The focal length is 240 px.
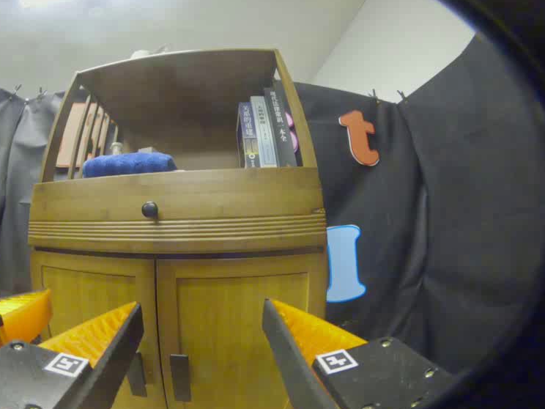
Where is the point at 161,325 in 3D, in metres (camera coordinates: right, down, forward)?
(-0.155, 0.214, 0.286)

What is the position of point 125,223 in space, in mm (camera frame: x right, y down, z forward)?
(-221, 33, 305)

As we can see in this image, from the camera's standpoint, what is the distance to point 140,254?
314 mm

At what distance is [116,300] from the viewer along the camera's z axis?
10.81 inches

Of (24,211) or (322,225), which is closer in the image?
(322,225)

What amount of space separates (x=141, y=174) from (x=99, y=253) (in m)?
0.167

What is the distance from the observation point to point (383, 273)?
847 millimetres

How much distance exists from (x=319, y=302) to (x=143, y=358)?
0.310 meters

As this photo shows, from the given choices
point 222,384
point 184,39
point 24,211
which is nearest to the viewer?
point 222,384

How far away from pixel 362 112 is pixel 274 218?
97.0cm

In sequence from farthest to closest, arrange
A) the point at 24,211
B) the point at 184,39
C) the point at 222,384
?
the point at 184,39 > the point at 24,211 > the point at 222,384

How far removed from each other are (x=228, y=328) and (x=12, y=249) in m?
0.730

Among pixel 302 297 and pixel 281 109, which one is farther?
pixel 281 109

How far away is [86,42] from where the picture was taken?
991mm

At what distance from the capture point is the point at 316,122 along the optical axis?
0.959 metres

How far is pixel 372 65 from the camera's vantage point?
1.344 meters

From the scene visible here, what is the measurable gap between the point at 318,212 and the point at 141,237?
0.279 metres

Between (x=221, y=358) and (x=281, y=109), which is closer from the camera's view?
(x=221, y=358)

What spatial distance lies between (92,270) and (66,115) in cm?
45.0

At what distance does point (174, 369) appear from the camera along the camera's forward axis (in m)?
0.268

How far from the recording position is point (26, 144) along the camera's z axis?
466 mm

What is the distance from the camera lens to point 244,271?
1.096 feet

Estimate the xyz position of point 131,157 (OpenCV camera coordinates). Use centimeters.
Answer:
(-25.6, -10.2, 36.9)
